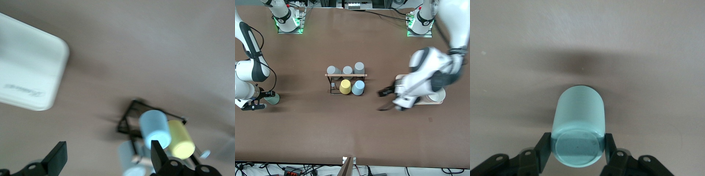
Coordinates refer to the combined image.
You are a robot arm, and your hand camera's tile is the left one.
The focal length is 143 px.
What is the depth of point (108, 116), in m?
0.473
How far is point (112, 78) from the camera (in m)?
0.417
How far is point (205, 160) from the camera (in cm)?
66.8
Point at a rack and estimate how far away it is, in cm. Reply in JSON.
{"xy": [127, 124], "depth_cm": 44.1}
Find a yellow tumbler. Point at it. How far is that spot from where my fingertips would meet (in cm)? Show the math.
Where the fingertips would meet: at (109, 143), depth ≈ 16.4 cm
Yellow tumbler: at (180, 139), depth ≈ 35.4 cm
Forward = object depth − fingertip depth = 35.4 − 16.4 = 19.0 cm
Right of the fingertips ≈ 16.6 cm
Down from the fingertips ≈ 6.4 cm
Total distance = √(forward² + right² + down²) = √(19.0² + 16.6² + 6.4²) = 26.0 cm
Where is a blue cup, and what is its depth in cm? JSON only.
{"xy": [155, 128], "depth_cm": 33.2}
